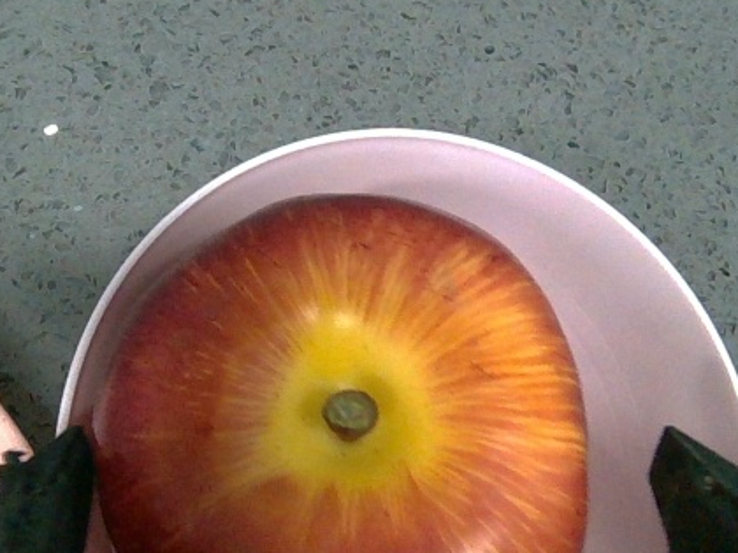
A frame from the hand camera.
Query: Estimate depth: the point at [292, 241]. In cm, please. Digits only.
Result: 9.8
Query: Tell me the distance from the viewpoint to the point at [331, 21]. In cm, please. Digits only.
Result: 20.0
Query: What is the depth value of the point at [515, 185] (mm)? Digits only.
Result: 141
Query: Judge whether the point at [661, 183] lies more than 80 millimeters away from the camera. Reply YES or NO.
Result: YES
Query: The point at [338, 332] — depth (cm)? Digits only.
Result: 9.2
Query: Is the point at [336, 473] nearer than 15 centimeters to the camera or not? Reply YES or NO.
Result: YES
